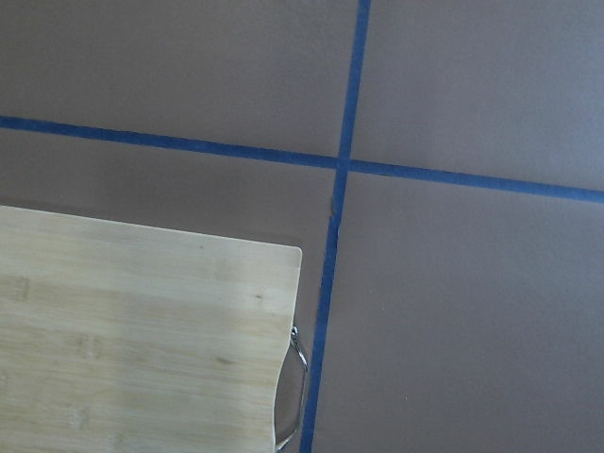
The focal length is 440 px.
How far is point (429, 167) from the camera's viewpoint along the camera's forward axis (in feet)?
1.227

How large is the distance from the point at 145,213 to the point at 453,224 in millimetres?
261

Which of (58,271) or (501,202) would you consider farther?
(501,202)

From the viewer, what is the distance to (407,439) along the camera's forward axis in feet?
1.220

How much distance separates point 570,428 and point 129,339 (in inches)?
15.05

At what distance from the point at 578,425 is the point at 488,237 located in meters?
0.182

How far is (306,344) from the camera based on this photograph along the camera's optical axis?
1.211 ft

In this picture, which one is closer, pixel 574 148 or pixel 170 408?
pixel 170 408

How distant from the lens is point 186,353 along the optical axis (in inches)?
13.96

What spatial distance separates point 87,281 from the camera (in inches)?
13.85

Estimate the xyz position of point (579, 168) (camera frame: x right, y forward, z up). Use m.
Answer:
(0.240, 0.378, 0.049)

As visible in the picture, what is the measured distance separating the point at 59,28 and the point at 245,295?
27.4 centimetres

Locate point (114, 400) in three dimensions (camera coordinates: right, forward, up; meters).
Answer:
(-0.152, 0.351, -0.142)

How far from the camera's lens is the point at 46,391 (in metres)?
0.349

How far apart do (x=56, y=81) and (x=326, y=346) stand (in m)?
0.319

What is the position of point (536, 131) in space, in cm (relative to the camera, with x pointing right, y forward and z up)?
(20.2, 37.7, 8.1)

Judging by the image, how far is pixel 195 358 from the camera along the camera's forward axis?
0.355 m

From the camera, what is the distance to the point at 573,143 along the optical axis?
1.239ft

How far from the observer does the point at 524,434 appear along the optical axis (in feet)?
1.230

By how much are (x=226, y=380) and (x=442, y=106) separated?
0.293 m
